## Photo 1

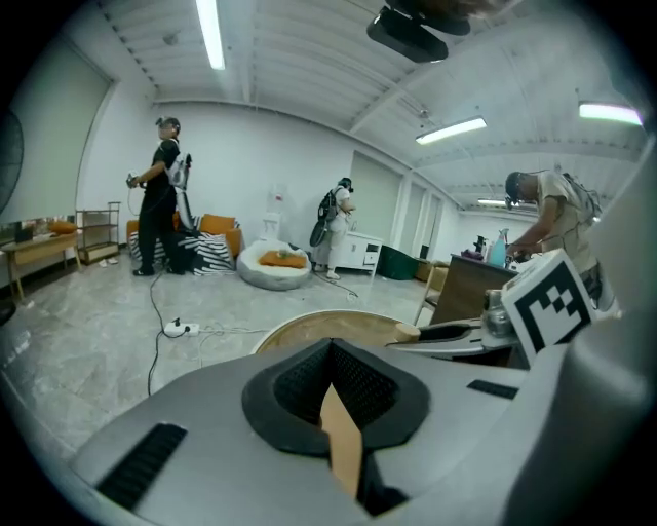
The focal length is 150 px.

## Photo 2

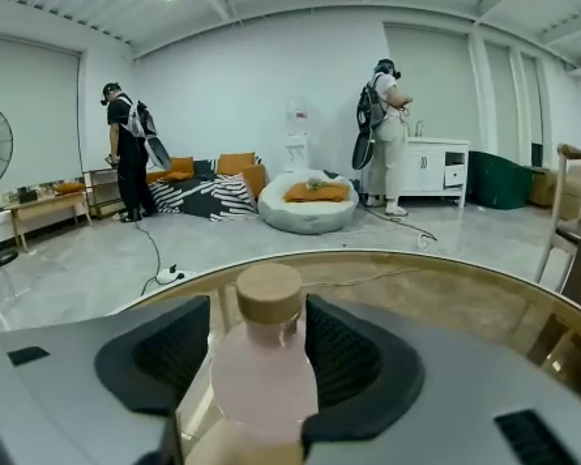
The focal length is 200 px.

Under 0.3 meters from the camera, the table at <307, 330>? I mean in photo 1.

Nope

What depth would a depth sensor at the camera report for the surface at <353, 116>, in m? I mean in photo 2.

Estimated at 2.17 meters.

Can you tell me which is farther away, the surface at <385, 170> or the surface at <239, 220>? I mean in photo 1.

The surface at <385, 170> sits farther back.

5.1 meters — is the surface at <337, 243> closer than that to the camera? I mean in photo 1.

Yep

